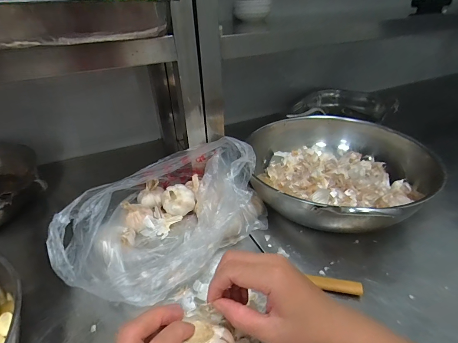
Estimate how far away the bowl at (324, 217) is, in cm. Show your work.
Edge pixels: (255, 169), (445, 180)
Actual span ≈ 38.4 cm
Apparent span = √((445 - 255)² + (180 - 169)²) = 190 px
Focal length ≈ 280 px
Distance from the camera = focal length · actual span / apparent span = 280 · 38.4 / 190 = 56.6 cm
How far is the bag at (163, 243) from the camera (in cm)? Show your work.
Edge pixels: (48, 256), (254, 168)
Actual span ≈ 36.7 cm
Apparent span = √((254 - 48)² + (256 - 168)²) = 224 px
Distance from the camera = focal length · actual span / apparent span = 280 · 36.7 / 224 = 45.9 cm
